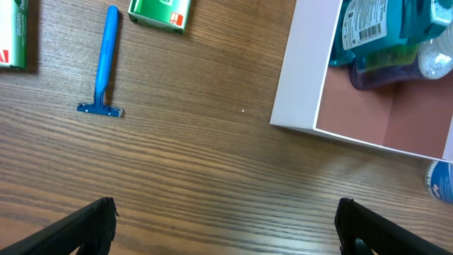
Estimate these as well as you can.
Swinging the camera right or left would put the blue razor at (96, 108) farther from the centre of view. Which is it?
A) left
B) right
B)
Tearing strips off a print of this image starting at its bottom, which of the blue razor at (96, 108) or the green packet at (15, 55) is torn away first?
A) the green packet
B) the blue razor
B)
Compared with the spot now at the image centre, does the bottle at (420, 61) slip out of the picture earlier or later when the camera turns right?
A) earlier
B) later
B)
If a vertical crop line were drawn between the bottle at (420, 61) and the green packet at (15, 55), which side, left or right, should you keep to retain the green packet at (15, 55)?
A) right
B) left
B)
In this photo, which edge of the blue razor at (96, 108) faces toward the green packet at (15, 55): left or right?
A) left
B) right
A)
